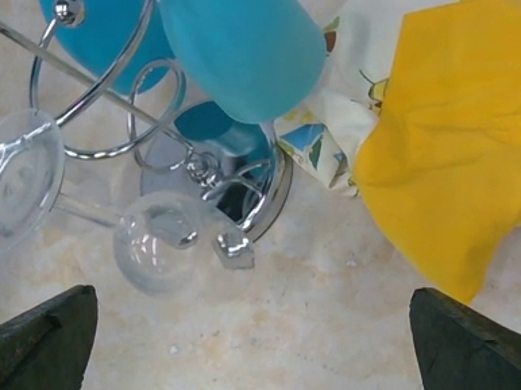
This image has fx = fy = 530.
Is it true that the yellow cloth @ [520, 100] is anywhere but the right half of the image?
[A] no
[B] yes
A
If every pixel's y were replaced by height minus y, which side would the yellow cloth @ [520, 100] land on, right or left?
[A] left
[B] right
B
